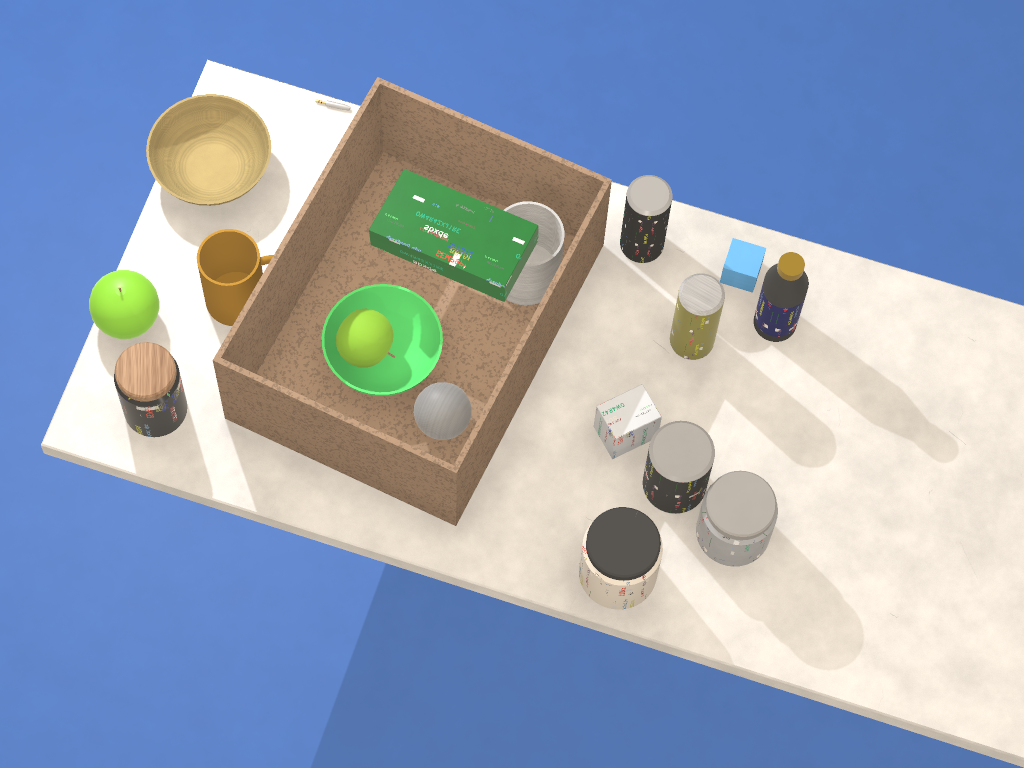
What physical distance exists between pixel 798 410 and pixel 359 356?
1.698 ft

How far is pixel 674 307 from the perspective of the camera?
304.9 centimetres

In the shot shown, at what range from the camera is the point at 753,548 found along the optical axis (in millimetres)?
2869

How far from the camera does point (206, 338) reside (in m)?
3.019

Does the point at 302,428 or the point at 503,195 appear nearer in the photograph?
the point at 302,428

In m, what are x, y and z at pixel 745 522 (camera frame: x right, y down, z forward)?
(0.259, 0.154, 2.839)

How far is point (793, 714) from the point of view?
143.98 inches

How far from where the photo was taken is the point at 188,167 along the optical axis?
310.2 cm

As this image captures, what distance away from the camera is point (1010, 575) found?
2.927 meters

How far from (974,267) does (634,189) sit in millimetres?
1137

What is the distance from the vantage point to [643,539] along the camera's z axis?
281.6cm

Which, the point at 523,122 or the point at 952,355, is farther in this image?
the point at 523,122

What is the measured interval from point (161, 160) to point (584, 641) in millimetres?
1029

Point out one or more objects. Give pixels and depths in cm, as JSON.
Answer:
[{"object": "can", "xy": [697, 316], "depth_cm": 290.6}]

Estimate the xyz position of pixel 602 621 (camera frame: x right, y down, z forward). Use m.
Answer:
(0.102, 0.268, 2.894)

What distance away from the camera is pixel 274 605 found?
370.3cm

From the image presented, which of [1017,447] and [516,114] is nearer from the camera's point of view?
[1017,447]

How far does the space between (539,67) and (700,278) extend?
3.999 feet
